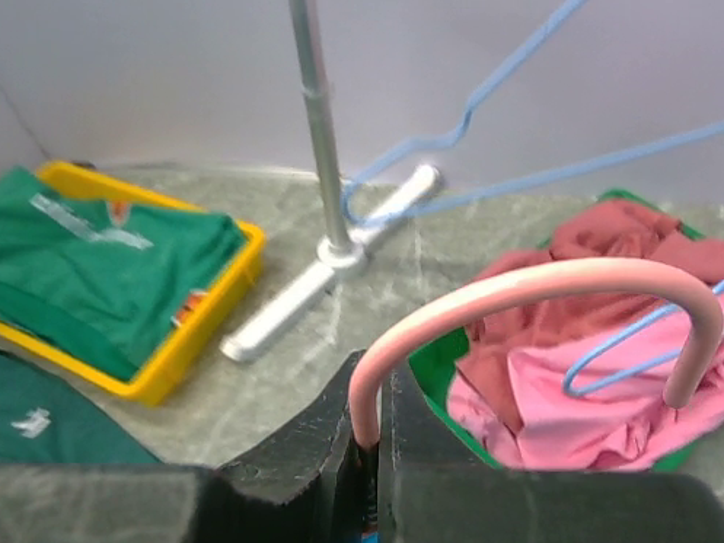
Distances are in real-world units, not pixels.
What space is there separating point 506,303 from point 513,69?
639 millimetres

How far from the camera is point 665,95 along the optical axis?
635 mm

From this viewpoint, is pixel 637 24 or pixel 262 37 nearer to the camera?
pixel 637 24

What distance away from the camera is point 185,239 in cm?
69.5

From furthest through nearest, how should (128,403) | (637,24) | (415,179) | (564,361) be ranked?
(415,179), (128,403), (637,24), (564,361)

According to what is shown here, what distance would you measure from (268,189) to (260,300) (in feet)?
0.667

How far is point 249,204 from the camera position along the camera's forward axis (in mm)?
828

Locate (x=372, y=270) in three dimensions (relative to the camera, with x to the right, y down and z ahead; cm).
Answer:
(1.3, -0.1, 72.3)

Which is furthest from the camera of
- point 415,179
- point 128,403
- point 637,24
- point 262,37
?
point 415,179

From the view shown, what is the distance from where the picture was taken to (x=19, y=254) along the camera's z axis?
743mm

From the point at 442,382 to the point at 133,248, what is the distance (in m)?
0.418

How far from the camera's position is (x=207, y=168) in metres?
0.895

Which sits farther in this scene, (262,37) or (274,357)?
(262,37)

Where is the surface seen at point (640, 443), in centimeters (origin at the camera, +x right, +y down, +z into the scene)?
(24.1, 14.9, 47.3)

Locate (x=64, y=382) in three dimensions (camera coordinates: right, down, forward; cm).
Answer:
(-33.9, 12.7, 66.6)

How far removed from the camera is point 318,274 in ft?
2.305

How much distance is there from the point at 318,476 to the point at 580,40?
0.657m

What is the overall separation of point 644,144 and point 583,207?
10.7cm

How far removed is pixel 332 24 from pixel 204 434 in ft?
1.581

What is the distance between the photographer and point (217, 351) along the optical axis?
2.206 feet

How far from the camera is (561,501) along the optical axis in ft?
0.102

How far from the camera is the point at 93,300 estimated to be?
684mm
